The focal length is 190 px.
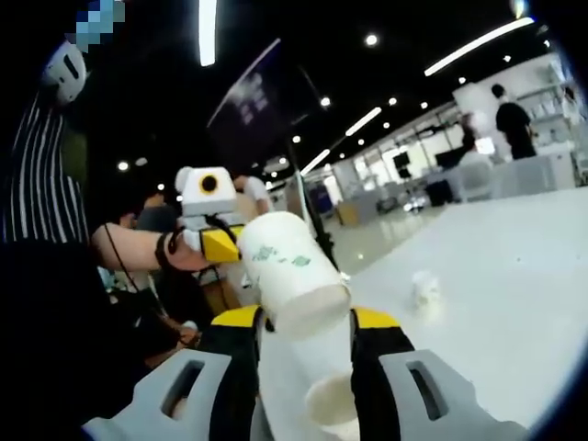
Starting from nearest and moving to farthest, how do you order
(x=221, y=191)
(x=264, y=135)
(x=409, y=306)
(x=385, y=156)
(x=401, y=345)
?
(x=401, y=345), (x=221, y=191), (x=409, y=306), (x=264, y=135), (x=385, y=156)

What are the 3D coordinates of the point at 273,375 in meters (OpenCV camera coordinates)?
(-0.063, 0.304, 0.301)

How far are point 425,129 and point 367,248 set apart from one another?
392.9 centimetres

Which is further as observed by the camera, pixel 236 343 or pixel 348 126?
pixel 348 126

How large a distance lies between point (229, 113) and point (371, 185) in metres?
5.08

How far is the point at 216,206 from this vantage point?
25.2cm

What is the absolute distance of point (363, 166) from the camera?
5.20 meters

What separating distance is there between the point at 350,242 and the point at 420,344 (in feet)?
13.37

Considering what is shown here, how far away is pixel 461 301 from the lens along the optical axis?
277 millimetres

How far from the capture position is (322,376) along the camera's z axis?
0.27 metres

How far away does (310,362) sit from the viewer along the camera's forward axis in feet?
1.04

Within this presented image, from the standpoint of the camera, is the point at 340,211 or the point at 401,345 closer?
the point at 401,345

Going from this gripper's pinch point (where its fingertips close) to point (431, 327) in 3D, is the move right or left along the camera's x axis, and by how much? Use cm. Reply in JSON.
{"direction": "right", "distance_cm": 22.4}

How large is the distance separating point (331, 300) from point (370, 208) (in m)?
5.40

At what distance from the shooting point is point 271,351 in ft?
1.27

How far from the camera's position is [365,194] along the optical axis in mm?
5160

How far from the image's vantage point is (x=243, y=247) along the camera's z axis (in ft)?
0.50

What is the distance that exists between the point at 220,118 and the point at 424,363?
95.7 cm

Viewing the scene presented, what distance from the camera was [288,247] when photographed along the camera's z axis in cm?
13.2

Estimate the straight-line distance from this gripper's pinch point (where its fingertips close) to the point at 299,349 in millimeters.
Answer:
330

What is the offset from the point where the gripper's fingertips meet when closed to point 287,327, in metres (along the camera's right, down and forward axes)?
(-0.023, 0.014, -0.011)

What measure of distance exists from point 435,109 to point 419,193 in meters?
2.51

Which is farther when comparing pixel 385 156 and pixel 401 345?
pixel 385 156

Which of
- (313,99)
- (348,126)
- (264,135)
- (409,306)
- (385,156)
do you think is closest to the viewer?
(409,306)

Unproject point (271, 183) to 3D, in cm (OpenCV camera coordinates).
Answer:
(-103.4, -126.8, 597.0)

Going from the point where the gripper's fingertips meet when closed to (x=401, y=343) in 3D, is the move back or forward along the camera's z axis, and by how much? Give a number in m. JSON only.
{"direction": "back", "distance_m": 0.057}

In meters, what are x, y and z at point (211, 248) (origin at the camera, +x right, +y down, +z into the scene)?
(-0.089, 0.024, 0.171)
